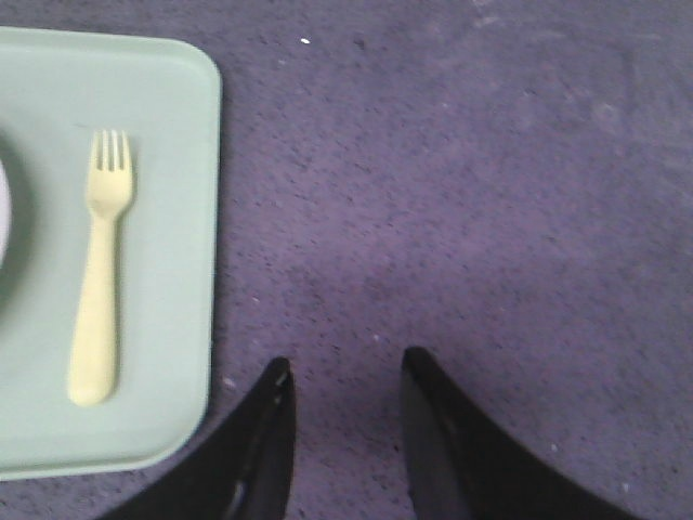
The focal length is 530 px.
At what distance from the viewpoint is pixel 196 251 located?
1.027 ft

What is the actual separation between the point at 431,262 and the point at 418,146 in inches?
3.43

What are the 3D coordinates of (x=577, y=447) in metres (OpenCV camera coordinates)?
(0.136, 0.116, 0.313)

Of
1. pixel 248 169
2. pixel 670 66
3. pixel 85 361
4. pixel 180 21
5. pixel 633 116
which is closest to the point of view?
pixel 85 361

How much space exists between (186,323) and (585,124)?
32.5 cm

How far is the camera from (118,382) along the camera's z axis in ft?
0.917

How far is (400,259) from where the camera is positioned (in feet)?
1.111

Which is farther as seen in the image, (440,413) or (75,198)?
(75,198)

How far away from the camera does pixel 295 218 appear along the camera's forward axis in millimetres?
336

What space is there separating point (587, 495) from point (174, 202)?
29.6cm

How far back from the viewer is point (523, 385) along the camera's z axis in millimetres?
322

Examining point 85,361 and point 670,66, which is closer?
point 85,361

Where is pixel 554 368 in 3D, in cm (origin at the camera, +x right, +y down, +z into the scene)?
(13.0, 7.4, 32.9)

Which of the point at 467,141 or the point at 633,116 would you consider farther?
the point at 633,116

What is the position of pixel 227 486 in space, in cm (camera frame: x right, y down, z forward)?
(-1.5, 3.0, 6.8)

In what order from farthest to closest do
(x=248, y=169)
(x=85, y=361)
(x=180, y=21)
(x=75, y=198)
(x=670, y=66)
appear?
(x=670, y=66)
(x=180, y=21)
(x=248, y=169)
(x=75, y=198)
(x=85, y=361)

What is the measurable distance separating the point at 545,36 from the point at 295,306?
0.310 m

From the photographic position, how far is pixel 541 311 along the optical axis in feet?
1.124

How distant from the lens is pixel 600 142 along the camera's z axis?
40.7 cm

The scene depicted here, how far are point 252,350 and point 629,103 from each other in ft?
1.154

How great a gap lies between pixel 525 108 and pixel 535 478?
1.252ft

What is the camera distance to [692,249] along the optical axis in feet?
1.259

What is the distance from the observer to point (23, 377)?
273 mm
